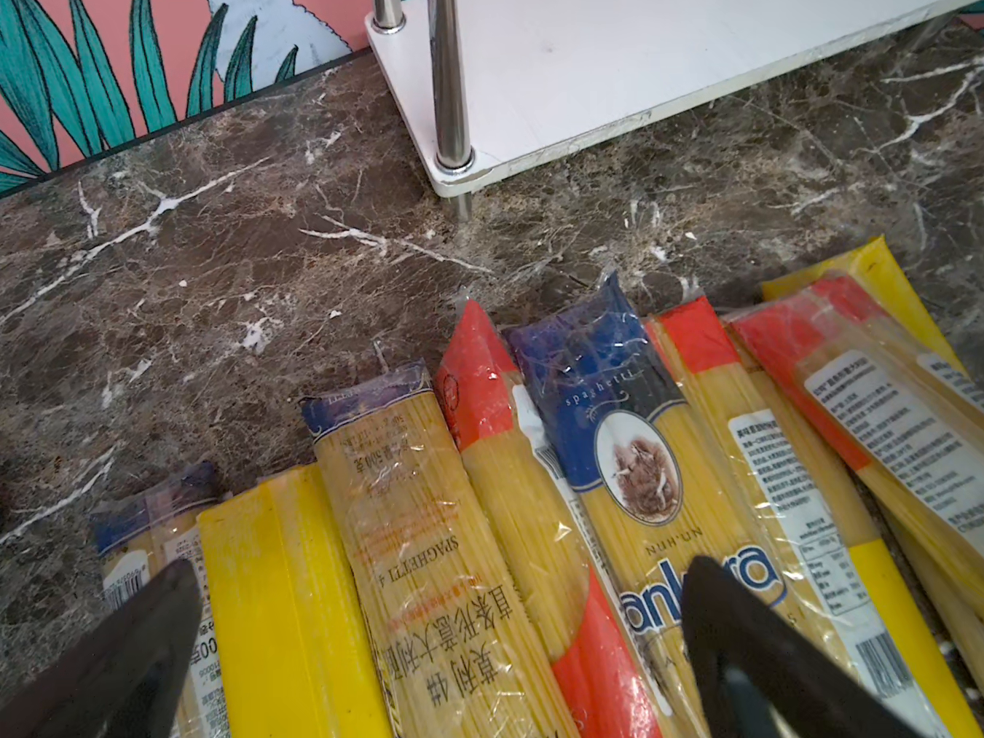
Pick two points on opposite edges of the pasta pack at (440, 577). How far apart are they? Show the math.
True span ≈ 7.6 cm
Edges: (363, 610), (500, 553)
Span in the image = √((500 − 363)² + (610 − 553)²) = 148 px
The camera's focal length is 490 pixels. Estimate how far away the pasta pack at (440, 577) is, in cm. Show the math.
Distance = focal length × true span / span in the image = 490 × 7.6 / 148 = 25.2 cm
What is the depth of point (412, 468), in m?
0.280
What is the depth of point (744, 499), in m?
0.262
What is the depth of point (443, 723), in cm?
22.5
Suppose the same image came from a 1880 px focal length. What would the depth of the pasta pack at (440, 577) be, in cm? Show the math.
Distance = focal length × true span / span in the image = 1880 × 7.6 / 148 = 96.5 cm
